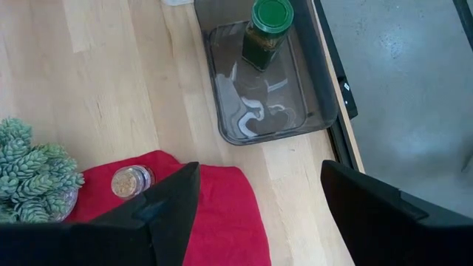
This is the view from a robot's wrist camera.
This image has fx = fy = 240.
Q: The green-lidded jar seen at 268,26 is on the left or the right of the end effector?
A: Right.
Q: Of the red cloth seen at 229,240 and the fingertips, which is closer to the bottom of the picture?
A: The red cloth seen at 229,240.
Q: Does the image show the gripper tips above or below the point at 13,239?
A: Above.
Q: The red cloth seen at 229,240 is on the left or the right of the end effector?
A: Left.
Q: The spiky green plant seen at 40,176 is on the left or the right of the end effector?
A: Left.
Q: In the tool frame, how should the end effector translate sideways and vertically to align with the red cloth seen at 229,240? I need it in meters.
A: Left 0.018 m, then down 0.168 m.
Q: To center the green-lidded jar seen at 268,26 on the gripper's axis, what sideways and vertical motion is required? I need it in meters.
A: Right 0.024 m, then up 0.074 m.
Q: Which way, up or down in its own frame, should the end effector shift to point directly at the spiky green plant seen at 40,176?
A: Down.
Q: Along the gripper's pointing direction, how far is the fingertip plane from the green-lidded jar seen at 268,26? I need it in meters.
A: 0.182 m.
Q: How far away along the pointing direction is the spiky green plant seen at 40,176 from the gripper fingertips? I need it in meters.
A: 0.114 m.
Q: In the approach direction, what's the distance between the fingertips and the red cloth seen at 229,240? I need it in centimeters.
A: 13.0 cm.
